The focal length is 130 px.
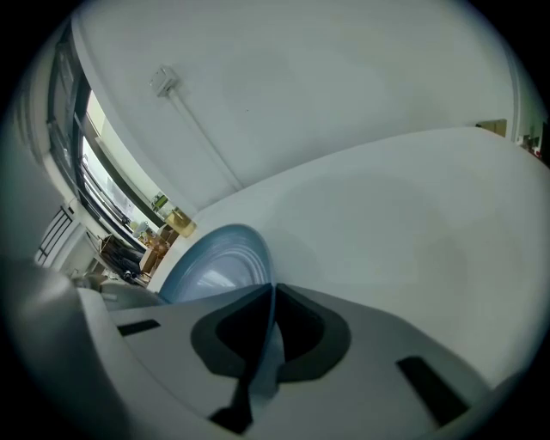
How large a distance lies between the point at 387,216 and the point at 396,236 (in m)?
0.031

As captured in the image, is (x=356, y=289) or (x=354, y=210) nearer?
(x=356, y=289)

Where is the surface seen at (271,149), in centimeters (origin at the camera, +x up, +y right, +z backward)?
(23.0, -2.4, -39.6)

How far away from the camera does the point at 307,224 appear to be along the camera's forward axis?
7.71 inches

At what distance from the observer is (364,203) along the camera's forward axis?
16.8 centimetres

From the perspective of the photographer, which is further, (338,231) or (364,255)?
(338,231)

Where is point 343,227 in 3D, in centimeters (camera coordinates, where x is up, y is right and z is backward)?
(-1.0, 8.5, -16.2)

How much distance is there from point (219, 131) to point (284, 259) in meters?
0.444

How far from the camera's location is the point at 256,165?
17.19 inches

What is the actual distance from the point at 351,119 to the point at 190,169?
0.609 m

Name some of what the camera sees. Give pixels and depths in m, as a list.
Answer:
- white table (388, 224): 0.130 m

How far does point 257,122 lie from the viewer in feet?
1.112

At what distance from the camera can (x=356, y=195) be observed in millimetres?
184

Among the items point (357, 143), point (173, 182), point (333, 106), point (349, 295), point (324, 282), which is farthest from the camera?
point (173, 182)

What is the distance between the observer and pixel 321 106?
0.954ft

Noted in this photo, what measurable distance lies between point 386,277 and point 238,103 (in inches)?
19.82

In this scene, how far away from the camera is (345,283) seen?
4.63 inches

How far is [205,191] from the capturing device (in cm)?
51.8
